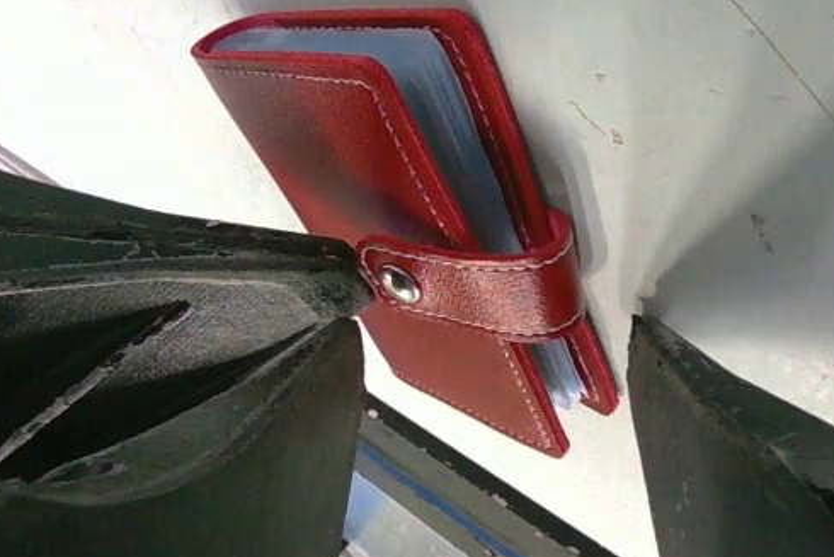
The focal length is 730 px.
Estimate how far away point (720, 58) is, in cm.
9.5
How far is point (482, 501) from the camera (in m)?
0.32
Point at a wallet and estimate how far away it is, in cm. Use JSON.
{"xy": [358, 89], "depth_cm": 12.2}
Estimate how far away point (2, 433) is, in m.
0.14
